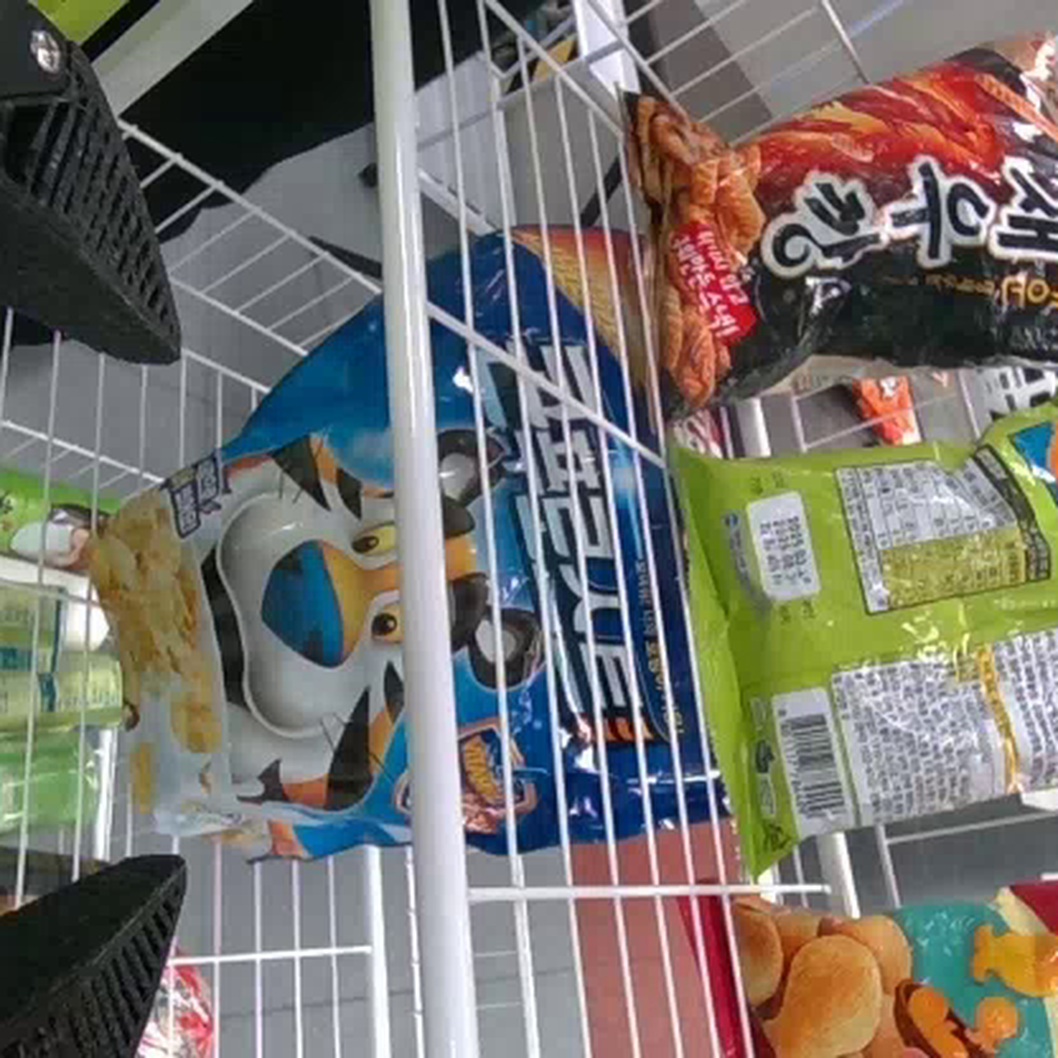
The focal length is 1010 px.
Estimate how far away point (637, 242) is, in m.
0.437
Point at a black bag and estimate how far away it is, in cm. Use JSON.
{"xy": [901, 230], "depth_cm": 38.6}
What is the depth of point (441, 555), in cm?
25.2
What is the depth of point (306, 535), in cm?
43.2
